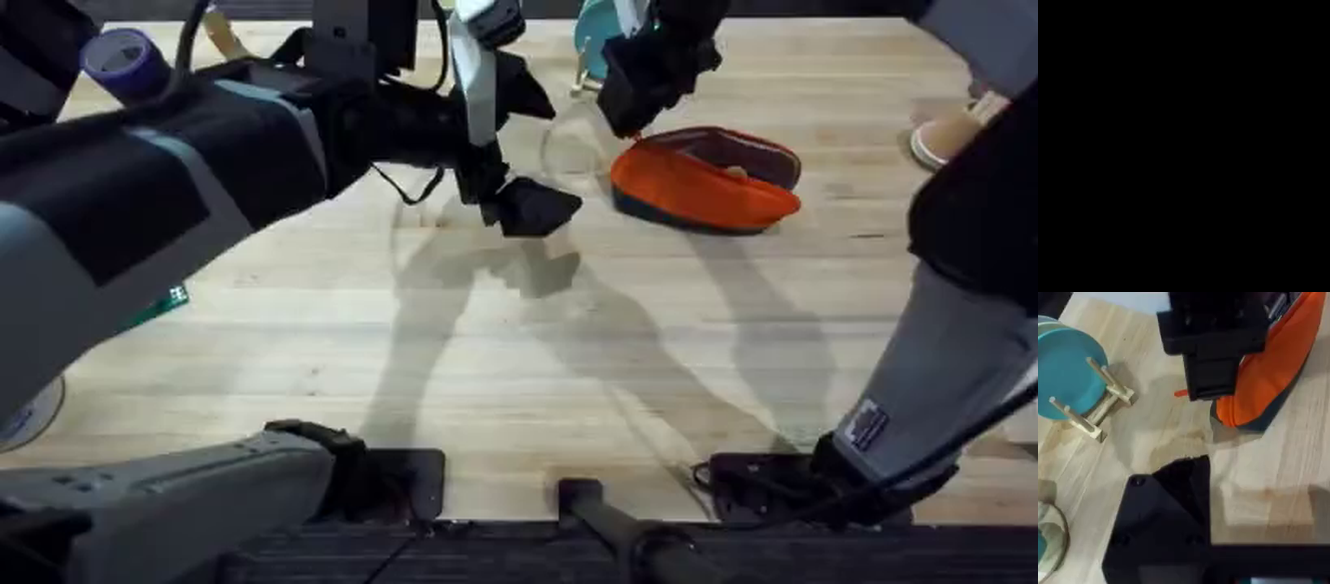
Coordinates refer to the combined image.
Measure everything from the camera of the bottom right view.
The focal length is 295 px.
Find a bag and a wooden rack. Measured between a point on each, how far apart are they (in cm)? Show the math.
Bag: at (1278, 366), depth ≈ 32.8 cm
Wooden rack: at (1098, 416), depth ≈ 40.4 cm
Difference across the image ≈ 23.4 cm
Depth difference = 40.4 - 32.8 = 7.6 cm
Distance = sqrt(difference across the image^2 + depth difference^2) = sqrt(23.4^2 + 7.6^2) = 24.6 cm
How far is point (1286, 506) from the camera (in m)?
0.332
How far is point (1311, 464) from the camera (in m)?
0.346
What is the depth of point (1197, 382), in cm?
21.8
